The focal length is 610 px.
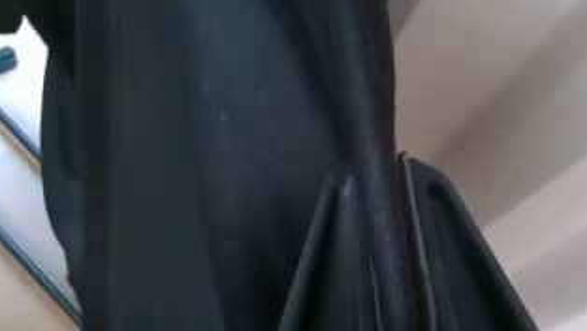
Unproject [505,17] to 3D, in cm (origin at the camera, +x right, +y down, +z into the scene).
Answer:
(23.1, -16.0, 65.5)

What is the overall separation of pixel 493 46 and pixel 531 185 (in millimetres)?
177

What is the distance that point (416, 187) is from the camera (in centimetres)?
11.7

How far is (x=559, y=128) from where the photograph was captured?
0.67m

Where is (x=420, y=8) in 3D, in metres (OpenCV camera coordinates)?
(0.148, -0.181, 0.708)

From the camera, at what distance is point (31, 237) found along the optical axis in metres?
1.22

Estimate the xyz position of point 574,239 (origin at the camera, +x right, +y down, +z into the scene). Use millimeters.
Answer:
(350, 92, 727)

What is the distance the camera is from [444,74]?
2.426ft

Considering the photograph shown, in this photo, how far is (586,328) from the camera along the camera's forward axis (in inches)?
30.29

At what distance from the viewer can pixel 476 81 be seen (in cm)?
72.5

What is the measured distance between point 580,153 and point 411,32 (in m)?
0.24

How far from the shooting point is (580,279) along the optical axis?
74.5 cm

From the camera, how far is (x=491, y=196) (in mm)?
781

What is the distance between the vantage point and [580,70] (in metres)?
0.63
